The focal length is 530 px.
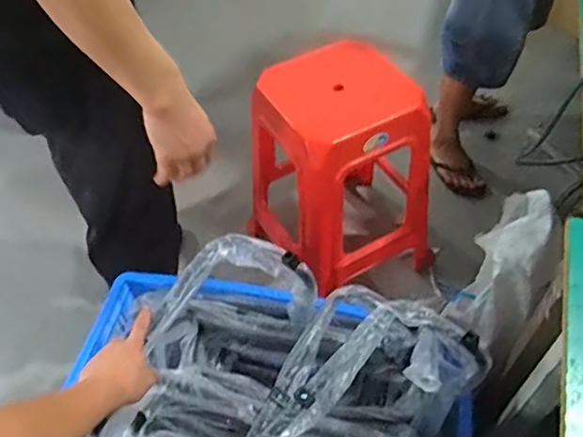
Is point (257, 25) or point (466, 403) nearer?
point (466, 403)

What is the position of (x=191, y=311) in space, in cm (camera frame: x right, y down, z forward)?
(-17.7, 16.3, 94.3)

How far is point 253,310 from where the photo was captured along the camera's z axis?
3.070 feet

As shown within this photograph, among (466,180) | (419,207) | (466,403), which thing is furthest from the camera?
(466,180)

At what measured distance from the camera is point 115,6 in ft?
1.71

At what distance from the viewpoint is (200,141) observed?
694 millimetres

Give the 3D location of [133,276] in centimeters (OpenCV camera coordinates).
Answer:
(-29.8, 11.0, 101.3)

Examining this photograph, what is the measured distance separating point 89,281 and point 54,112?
75.2 cm

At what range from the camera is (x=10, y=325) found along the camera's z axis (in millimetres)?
1396

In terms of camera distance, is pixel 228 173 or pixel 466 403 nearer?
pixel 466 403

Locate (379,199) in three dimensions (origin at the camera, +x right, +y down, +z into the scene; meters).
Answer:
(0.259, -0.057, 1.578)

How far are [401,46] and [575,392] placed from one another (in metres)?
1.98

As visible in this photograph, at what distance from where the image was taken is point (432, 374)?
25.71 inches

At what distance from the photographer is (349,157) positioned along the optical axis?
3.490ft

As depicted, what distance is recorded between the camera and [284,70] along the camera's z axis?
116.0cm

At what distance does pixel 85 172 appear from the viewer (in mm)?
869

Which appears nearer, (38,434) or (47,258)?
(38,434)

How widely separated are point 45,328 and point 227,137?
75.9 centimetres

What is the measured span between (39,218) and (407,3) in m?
1.78

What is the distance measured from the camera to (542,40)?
5.715ft

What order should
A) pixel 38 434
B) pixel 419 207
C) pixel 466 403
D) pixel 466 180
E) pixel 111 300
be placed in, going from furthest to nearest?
pixel 466 180, pixel 419 207, pixel 111 300, pixel 466 403, pixel 38 434

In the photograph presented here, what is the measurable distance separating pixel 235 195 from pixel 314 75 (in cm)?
67.3

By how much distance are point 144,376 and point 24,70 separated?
0.44 m
